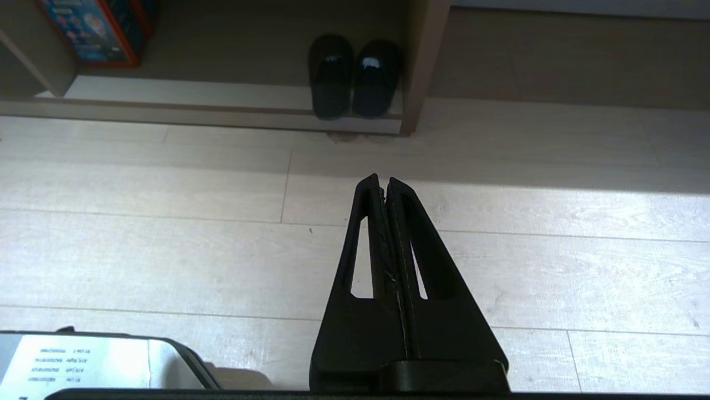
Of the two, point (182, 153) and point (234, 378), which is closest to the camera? point (234, 378)
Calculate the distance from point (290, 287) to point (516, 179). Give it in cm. 57.2
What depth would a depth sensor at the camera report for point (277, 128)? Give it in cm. 87.5
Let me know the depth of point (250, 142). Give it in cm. 86.0
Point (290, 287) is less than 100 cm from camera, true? Yes
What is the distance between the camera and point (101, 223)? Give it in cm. 74.6
